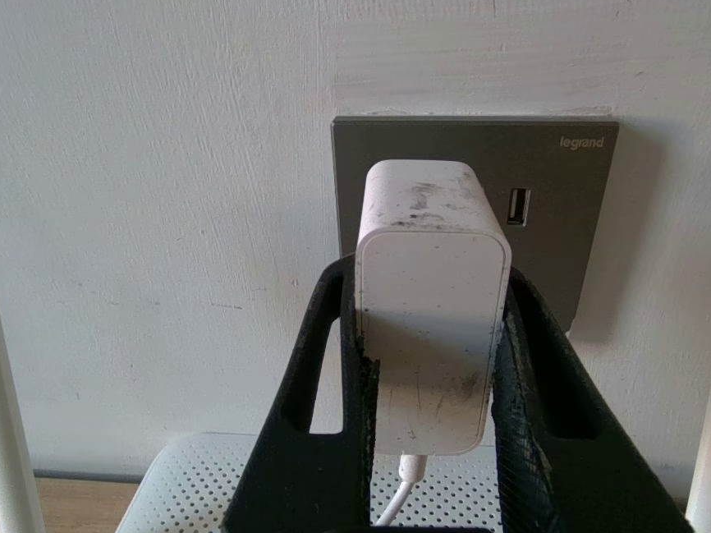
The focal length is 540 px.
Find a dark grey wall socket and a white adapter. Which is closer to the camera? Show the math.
Dark grey wall socket: at (538, 158), depth: about 17.0 cm
White adapter: at (433, 252), depth: about 10.1 cm
Comparison: 10.1 < 17.0
Closer: white adapter
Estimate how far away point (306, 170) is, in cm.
18.4
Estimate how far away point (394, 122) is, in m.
0.168
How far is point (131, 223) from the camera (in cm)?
19.9
